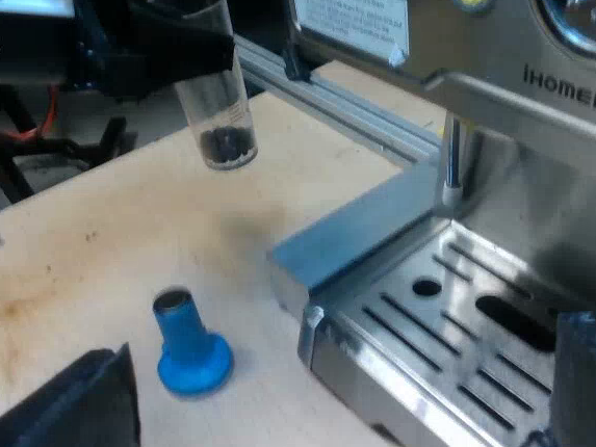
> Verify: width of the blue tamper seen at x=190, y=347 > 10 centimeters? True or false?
false
